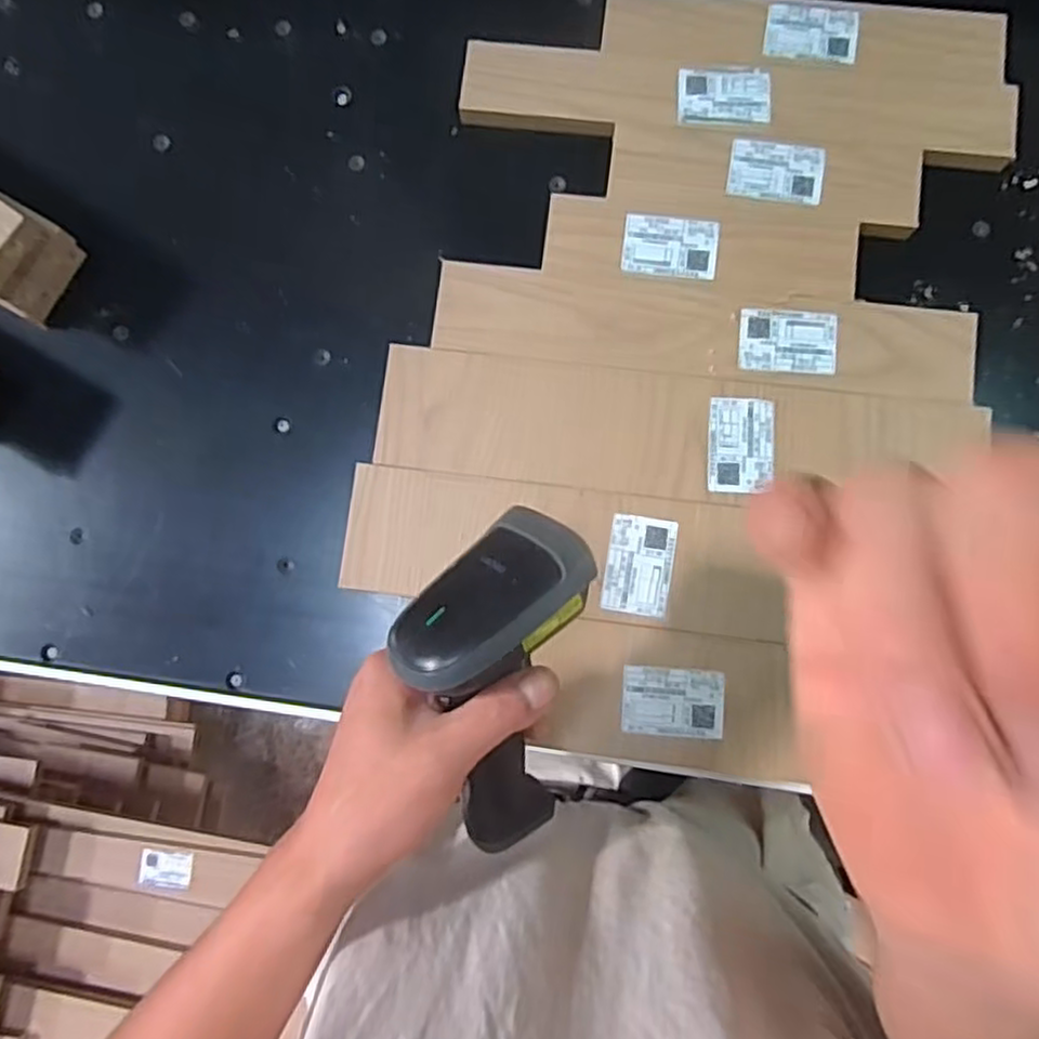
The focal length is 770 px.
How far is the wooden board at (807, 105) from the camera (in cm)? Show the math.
Edges: (464, 58), (1016, 105)
Actual size ~ 36.9 cm
Size in pixels = sqrt((1016 - 464)**2 + (105 - 58)**2) = 554 px
Depth = focal length * actual size / size in pixels = 770 * 36.9 / 554 = 51.3 cm
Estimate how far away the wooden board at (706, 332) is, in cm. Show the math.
Edges: (436, 305), (976, 359)
Actual size ~ 34.6 cm
Size in pixels = sqrt((976 - 436)**2 + (359 - 305)**2) = 543 px
Depth = focal length * actual size / size in pixels = 770 * 34.6 / 543 = 49.1 cm
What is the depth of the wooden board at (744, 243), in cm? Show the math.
Edges: (547, 227), (855, 265)
Actual size ~ 20.2 cm
Size in pixels = sqrt((855 - 547)**2 + (265 - 227)**2) = 310 px
Depth = focal length * actual size / size in pixels = 770 * 20.2 / 310 = 50.2 cm
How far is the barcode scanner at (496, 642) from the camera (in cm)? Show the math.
Edges: (530, 508), (472, 842)
Actual size ~ 16.4 cm
Size in pixels = sqrt((530 - 472)**2 + (842 - 508)**2) = 339 px
Depth = focal length * actual size / size in pixels = 770 * 16.4 / 339 = 37.3 cm
